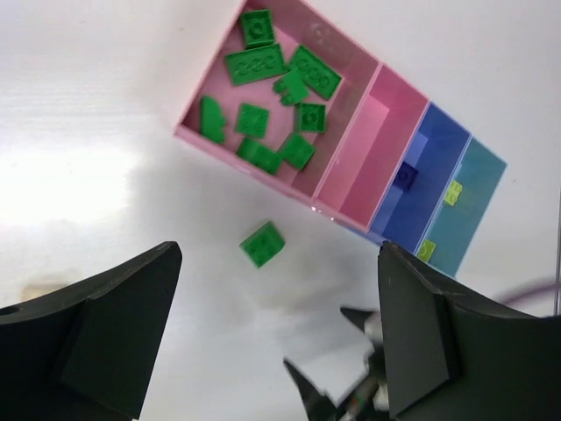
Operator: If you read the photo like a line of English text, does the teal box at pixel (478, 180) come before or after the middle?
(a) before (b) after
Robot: b
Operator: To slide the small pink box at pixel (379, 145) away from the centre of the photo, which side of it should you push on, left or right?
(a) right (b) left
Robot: b
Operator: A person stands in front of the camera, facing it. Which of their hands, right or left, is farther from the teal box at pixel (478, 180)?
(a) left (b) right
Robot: b
